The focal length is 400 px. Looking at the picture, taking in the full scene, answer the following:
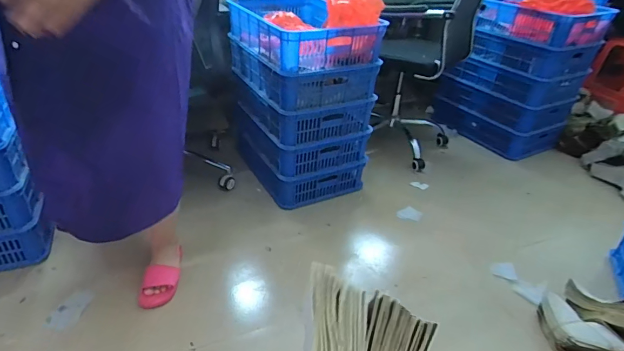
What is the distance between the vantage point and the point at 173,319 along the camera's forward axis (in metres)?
1.120

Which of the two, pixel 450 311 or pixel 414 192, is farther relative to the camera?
pixel 414 192

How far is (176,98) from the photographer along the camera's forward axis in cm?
91.0

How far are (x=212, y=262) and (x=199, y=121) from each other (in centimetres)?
80.8

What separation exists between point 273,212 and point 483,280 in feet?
2.610

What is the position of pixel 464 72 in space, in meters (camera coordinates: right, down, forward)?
(0.822, -0.556, 2.178)

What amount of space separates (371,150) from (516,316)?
0.992 meters

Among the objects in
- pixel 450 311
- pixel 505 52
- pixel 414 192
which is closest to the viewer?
pixel 450 311

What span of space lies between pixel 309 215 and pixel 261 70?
586 millimetres

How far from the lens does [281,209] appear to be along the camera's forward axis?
5.179 ft

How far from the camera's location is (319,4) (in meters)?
1.783

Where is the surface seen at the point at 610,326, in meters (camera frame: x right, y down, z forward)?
(0.803, 0.408, 1.104)

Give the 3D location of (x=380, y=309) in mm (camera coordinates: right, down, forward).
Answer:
(73, 145, 435)

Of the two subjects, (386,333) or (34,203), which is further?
(34,203)

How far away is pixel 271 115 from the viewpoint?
57.95 inches

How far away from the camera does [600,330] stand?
1133 mm

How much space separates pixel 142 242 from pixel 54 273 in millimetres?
289

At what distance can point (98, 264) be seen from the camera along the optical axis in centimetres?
121.4

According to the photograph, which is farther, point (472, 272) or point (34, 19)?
point (472, 272)

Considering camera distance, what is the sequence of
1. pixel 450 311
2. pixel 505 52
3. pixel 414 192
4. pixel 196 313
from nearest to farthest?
pixel 196 313, pixel 450 311, pixel 414 192, pixel 505 52

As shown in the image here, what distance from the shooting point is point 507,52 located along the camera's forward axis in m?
1.975

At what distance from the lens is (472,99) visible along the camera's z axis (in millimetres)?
2203

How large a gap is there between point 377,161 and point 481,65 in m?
0.771
